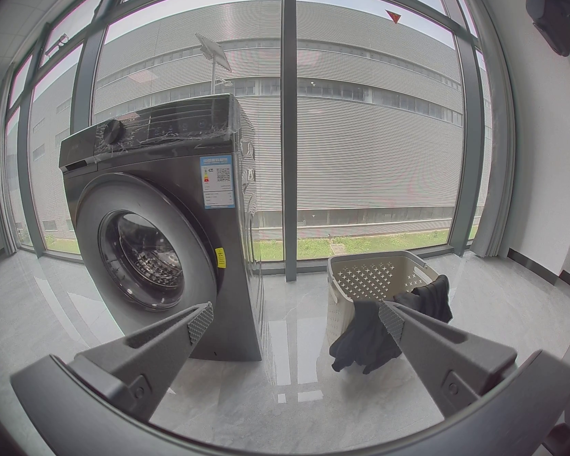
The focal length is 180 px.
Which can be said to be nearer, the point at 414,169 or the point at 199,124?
the point at 199,124

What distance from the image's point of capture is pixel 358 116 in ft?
2.88

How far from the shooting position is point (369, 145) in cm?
94.5

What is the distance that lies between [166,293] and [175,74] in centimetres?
115.2

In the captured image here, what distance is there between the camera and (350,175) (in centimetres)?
101.0

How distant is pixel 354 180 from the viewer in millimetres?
1022

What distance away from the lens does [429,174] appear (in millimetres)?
1028

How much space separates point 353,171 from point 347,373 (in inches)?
40.08

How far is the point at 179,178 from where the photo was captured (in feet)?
1.09

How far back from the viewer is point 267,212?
1040 millimetres

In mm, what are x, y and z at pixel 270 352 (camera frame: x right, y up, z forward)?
(-61, -498, 628)

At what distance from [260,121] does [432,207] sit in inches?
54.99

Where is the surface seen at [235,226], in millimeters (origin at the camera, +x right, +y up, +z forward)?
(-108, 3, 381)

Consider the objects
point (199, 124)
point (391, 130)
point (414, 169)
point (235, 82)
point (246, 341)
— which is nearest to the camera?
point (199, 124)

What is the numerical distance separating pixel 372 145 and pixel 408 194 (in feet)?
1.48

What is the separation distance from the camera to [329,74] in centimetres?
77.6

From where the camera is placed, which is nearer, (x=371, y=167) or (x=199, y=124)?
(x=199, y=124)

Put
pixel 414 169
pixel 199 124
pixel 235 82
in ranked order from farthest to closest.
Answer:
pixel 414 169 > pixel 235 82 > pixel 199 124

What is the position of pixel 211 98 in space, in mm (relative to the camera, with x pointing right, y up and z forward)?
(-150, 258, 289)

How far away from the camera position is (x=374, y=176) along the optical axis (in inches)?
40.10

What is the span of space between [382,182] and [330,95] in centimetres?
63.2

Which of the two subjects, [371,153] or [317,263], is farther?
[317,263]

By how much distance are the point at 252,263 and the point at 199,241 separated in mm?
223
